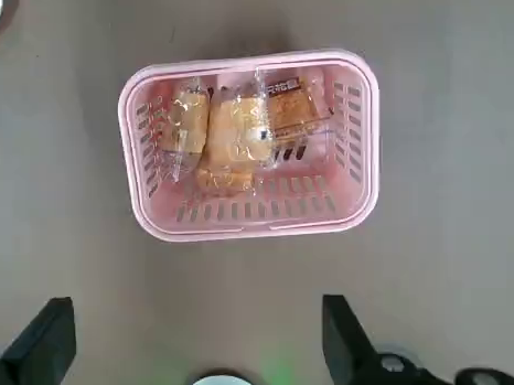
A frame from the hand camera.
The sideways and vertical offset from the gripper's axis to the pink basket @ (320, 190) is 12.8cm to the right and 4.3cm down.
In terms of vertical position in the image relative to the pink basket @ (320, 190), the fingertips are further down.
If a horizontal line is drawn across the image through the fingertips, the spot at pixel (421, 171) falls above it.
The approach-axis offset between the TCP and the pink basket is 38.6cm.
